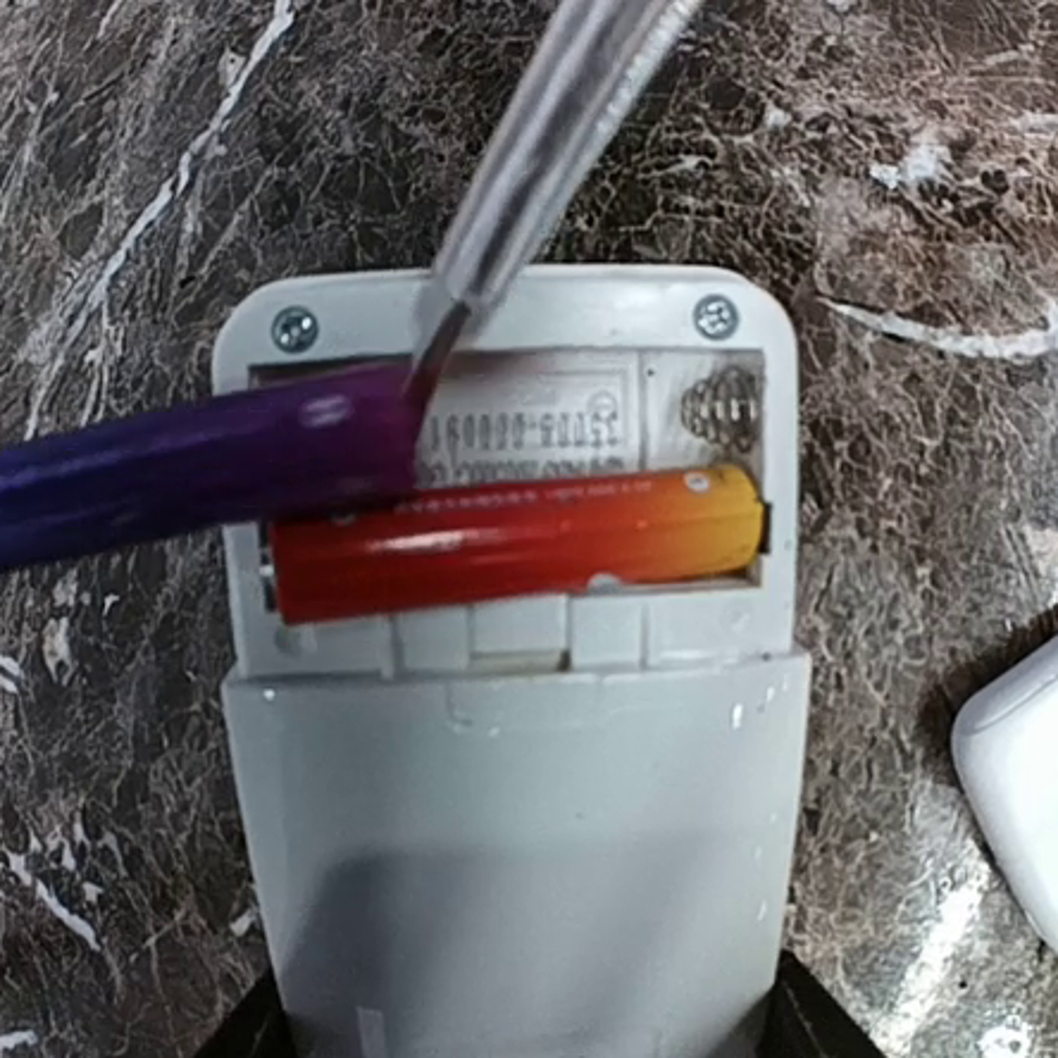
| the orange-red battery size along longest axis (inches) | 1.6 |
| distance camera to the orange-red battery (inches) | 2.6 |
